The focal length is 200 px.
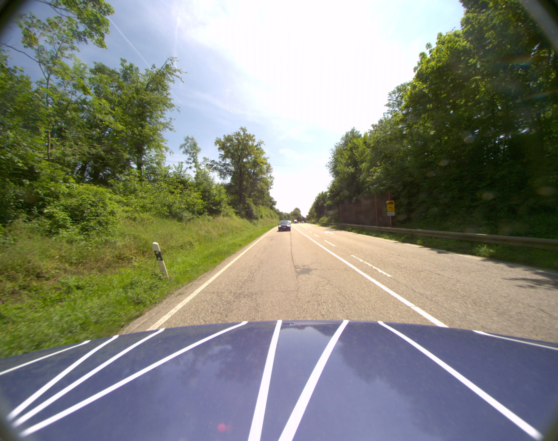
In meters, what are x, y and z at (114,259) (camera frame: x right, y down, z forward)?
(-5.48, 1.22, 6.47)

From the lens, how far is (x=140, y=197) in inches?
501

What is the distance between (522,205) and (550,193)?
2.24 metres

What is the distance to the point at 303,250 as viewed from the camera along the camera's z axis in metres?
10.2

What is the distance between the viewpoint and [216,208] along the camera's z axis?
2112cm

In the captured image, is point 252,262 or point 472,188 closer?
point 252,262

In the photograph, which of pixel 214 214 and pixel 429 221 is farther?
pixel 214 214

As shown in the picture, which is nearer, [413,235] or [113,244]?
[113,244]

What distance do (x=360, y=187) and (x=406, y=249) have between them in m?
23.2

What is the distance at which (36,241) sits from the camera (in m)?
5.21

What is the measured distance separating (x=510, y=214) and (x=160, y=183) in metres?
23.6

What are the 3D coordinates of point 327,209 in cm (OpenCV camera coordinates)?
(1678, -461, 6979)

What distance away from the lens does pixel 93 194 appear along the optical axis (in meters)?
7.42

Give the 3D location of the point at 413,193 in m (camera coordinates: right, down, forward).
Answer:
(11.64, -2.55, 17.11)

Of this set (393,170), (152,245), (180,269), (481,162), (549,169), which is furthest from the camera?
(393,170)

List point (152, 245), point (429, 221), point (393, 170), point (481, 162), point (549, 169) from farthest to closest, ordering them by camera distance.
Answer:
point (393, 170) > point (429, 221) > point (481, 162) > point (549, 169) > point (152, 245)

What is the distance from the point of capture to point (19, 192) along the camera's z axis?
6170mm

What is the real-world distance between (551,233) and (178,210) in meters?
20.5

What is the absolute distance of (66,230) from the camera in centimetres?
625

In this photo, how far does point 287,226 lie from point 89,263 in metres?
23.8

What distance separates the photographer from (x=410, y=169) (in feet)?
52.3

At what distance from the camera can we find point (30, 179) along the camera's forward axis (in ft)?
17.8

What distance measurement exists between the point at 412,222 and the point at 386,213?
270cm
